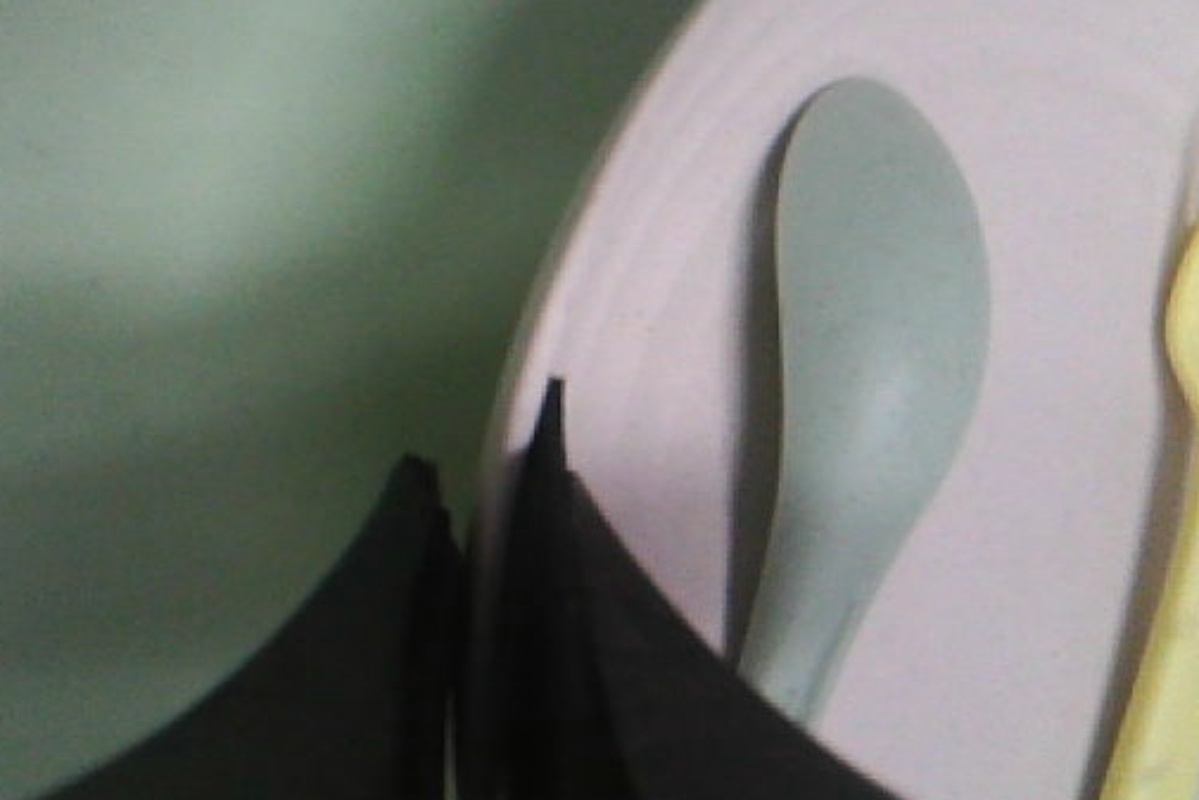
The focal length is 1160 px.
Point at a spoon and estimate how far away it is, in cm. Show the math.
Position in the image: (879, 226)
Edge pixels: (852, 632), (896, 92)
Span in the image = √((896 - 852)² + (632 - 92)²) = 542 px
Physical span ≈ 8.0 cm
Distance = focal length × physical span / span in the image = 1160 × 8.0 / 542 = 17.1 cm
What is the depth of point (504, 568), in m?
0.11
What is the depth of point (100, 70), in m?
0.14
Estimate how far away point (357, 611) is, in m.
0.09
